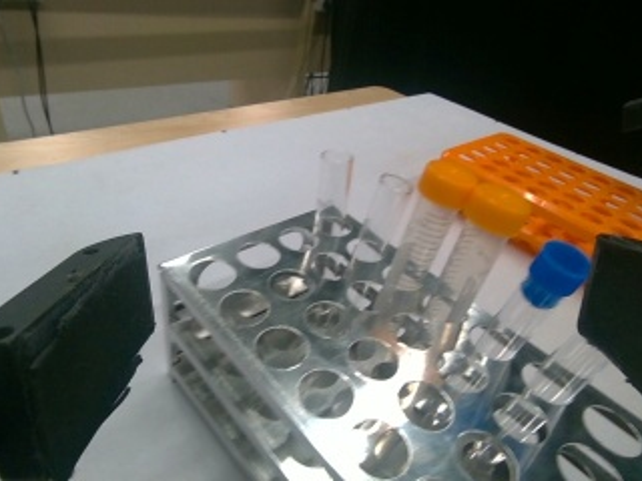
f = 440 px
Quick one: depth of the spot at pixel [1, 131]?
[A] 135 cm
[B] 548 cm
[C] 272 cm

A

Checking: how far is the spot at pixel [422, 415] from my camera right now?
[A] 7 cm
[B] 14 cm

B

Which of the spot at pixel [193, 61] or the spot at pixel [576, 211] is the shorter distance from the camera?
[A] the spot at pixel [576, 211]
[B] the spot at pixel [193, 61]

A

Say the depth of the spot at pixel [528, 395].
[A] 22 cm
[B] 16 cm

B

